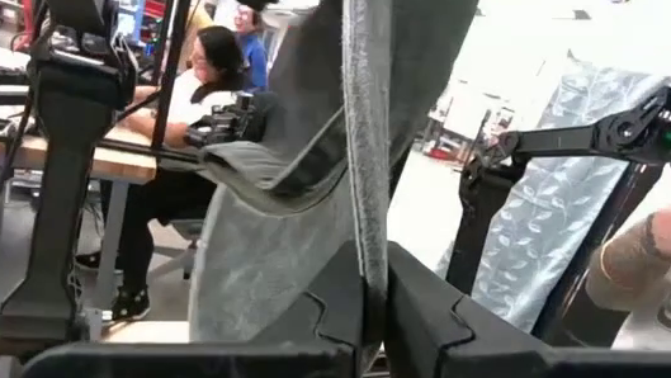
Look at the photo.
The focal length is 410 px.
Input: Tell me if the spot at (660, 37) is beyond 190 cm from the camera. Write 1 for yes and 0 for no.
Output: 1
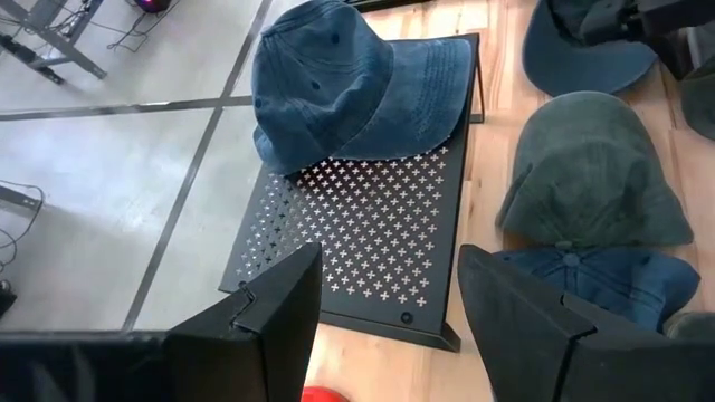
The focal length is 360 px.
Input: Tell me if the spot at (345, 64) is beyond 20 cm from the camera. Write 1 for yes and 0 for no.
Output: 1
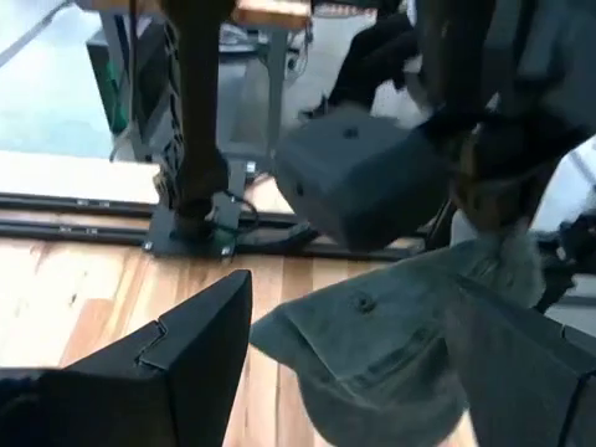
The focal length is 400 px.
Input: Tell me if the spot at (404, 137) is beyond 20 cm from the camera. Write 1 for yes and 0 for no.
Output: 0
